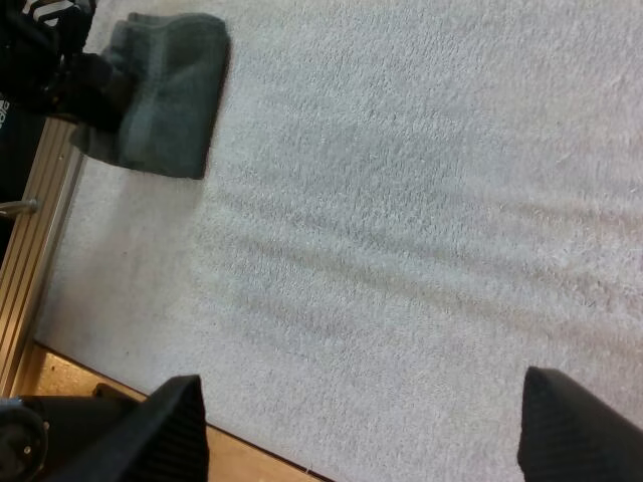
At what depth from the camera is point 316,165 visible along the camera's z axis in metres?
0.496

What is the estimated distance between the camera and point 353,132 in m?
0.482

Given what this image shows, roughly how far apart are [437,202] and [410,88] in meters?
0.094

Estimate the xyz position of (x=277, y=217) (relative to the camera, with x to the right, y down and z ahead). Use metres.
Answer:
(-0.043, -0.028, 0.509)

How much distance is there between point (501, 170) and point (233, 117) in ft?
0.869

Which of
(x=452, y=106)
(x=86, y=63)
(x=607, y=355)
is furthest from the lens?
(x=86, y=63)

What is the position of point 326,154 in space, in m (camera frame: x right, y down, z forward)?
(-0.002, -0.078, 0.493)

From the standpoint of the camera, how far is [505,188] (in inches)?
15.77

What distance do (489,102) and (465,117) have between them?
0.019m

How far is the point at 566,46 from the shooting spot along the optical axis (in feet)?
1.301

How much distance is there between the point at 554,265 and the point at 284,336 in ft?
0.684

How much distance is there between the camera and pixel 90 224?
2.135 ft

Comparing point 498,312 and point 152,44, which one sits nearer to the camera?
point 498,312

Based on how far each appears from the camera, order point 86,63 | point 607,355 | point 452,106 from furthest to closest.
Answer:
point 86,63, point 452,106, point 607,355

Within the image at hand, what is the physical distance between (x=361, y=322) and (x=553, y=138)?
0.588 feet

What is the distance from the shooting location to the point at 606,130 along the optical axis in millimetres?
372

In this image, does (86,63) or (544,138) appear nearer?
(544,138)

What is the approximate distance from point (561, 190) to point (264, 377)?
0.258 m

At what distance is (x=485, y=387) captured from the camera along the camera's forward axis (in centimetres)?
38.3

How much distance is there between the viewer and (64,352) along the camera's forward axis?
0.624 metres

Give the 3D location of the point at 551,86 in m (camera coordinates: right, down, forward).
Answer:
(0.143, -0.105, 0.397)

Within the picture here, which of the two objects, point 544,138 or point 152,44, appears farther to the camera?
point 152,44

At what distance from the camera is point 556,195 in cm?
38.1
